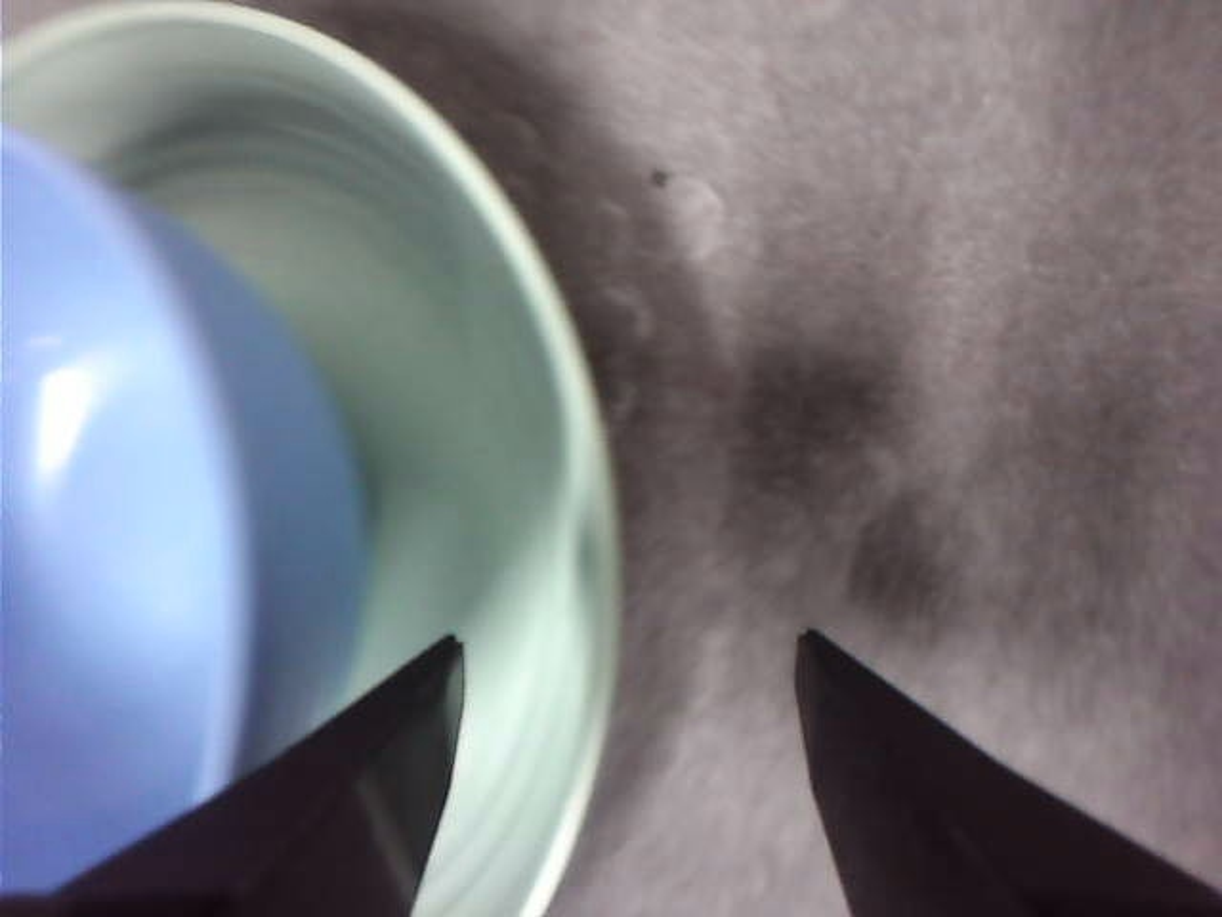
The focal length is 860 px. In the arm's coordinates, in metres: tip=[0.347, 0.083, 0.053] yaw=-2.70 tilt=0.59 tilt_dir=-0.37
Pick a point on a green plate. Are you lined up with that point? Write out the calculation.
Green plate: pixel (260, 132)
Where the gripper would land: (693, 637)
Offset right in the picture ≈ -0.091 m
Offset up in the picture ≈ 0.096 m
Picture right, in the arm's axes = (cos(yaw), sin(yaw)) = (cos(-2.70), sin(-2.70)) = (-0.904, -0.427)
Picture up, in the arm's axes = (-sin(yaw), cos(yaw)) = (0.427, -0.904)
Move = offset right × picture right + offset up × picture up = -0.091 × (-0.904, -0.427) + 0.096 × (0.427, -0.904) = (0.123, -0.048) m
New position = tip + move = (0.347, 0.083) + (0.123, -0.048) = (0.470, 0.035) m
Length of the move = √(0.123² + (-0.048)²) = 0.132 m
Lined up (within 0.02 m)? 0.132 ≥ 0.02, so no
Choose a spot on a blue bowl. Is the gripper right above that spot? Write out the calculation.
Blue bowl: pixel (184, 543)
Where the gripper would land: (693, 637)
Offset right in the picture ≈ -0.100 m
Offset up in the picture ≈ 0.012 m
Picture right, in the arm's axes = (cos(yaw), sin(yaw)) = (cos(-2.70), sin(-2.70)) = (-0.904, -0.427)
Picture up, in the arm's axes = (-sin(yaw), cos(yaw)) = (0.427, -0.904)
Move = offset right × picture right + offset up × picture up = -0.100 × (-0.904, -0.427) + 0.012 × (0.427, -0.904) = (0.096, 0.032) m
New position = tip + move = (0.347, 0.083) + (0.096, 0.032) = (0.443, 0.115) m
Length of the move = √(0.096² + 0.032²) = 0.101 m
Lined up (within 0.02 m)? 0.101 ≥ 0.02, so no
